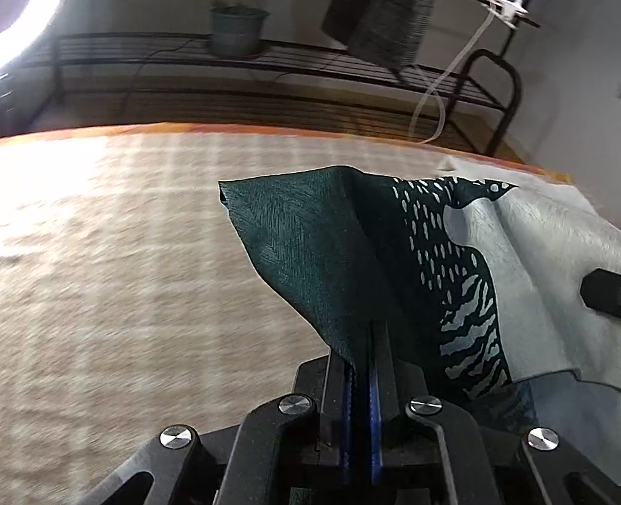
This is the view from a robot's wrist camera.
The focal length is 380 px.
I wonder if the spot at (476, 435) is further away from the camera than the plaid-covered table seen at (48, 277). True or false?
False
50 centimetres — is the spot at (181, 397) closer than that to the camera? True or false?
True
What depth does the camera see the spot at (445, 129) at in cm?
131.1 centimetres
